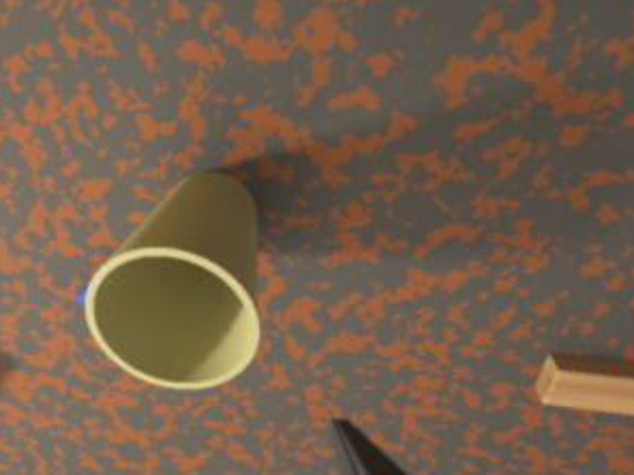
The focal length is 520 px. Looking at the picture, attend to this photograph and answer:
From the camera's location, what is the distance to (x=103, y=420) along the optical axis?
353 mm

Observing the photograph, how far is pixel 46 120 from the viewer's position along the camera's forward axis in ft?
0.795

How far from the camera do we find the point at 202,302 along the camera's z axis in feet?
0.800

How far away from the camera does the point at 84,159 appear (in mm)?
253

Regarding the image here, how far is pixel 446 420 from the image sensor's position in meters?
0.341

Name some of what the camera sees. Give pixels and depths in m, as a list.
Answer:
- cup [178, 298]: 0.243 m
- block [600, 384]: 0.304 m

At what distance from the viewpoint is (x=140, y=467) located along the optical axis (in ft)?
1.238
